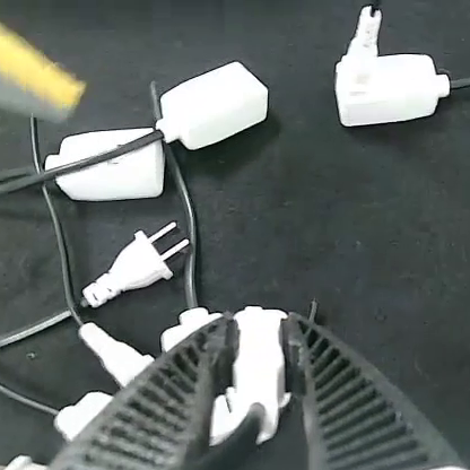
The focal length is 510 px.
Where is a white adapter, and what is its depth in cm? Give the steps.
Pixel: (388, 89)
Edge pixels: (340, 121), (404, 54)
Span in pixels = √((404 − 340)² + (121 − 54)²) = 93 px
Actual span ≈ 4.5 cm
Depth = focal length × actual span / span in pixels = 510 × 4.5 / 93 = 24.7 cm
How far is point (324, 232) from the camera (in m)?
0.247
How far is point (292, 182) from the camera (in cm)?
26.0
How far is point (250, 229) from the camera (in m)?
0.251
